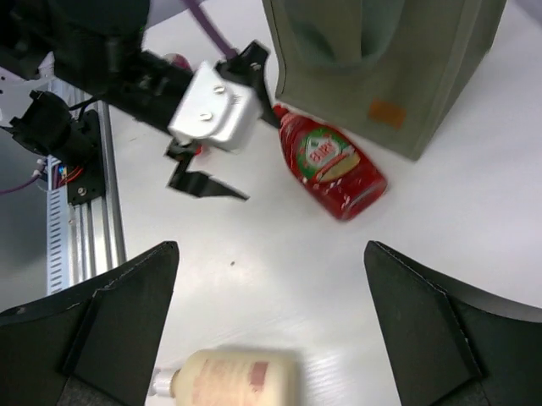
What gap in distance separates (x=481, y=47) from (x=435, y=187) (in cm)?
19.2

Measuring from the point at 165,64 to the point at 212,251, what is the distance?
0.273 metres

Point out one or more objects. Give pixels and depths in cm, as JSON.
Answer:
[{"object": "bag", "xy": [381, 51], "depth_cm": 35.0}, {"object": "red bottle", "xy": [330, 165], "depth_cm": 42.5}, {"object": "cream bottle", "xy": [229, 381], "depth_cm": 33.2}]

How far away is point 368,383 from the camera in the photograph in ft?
1.197

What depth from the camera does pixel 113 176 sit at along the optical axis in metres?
0.578

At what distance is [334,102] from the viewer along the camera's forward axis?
1.593 ft

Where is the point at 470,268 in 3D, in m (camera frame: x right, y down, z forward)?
(0.228, 0.072, 0.382)

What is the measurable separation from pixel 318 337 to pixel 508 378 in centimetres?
35.7

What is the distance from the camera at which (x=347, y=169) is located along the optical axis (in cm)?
41.7

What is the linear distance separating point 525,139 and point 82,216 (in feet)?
2.210

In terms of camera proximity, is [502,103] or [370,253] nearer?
[370,253]

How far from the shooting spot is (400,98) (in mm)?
424

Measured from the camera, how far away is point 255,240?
0.464 m

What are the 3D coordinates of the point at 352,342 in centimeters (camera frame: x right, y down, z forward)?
(9.1, 15.9, 38.4)

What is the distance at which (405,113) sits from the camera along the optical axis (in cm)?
43.4

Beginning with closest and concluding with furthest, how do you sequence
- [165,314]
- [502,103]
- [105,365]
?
[105,365] < [165,314] < [502,103]

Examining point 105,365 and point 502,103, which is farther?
point 502,103

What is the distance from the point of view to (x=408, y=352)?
104 millimetres
